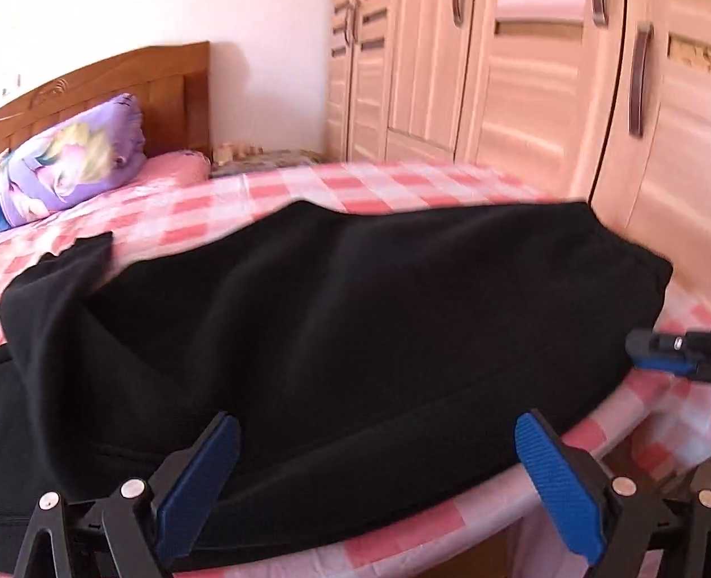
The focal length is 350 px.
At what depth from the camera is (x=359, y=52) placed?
1.164m

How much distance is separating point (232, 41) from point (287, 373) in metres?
1.817

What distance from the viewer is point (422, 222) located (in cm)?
33.5

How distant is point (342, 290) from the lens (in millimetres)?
239

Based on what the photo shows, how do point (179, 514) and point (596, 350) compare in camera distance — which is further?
point (596, 350)

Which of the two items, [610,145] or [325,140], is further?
[325,140]

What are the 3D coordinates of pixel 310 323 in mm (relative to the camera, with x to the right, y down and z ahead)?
(-28, 21, 216)

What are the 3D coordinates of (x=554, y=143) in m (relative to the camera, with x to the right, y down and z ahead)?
(0.332, -0.258, 0.488)

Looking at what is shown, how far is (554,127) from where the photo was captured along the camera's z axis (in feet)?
1.566

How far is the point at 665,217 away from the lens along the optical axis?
32.2 centimetres

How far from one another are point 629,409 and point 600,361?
4.2cm

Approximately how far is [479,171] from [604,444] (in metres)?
0.592

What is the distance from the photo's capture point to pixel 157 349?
0.200 metres

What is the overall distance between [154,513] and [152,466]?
100 mm

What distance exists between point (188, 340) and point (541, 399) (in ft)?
0.726

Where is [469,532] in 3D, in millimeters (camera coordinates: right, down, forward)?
(51, 112, 126)

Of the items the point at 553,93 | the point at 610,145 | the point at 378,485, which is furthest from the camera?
the point at 553,93

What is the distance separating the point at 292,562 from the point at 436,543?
6.5 centimetres

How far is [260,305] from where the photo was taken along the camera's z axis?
23.1 centimetres

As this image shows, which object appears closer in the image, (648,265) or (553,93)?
(648,265)

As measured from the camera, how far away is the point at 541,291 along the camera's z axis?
0.255m

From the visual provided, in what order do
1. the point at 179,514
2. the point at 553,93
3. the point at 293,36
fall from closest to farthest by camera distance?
the point at 179,514, the point at 553,93, the point at 293,36

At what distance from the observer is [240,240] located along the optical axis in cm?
29.1
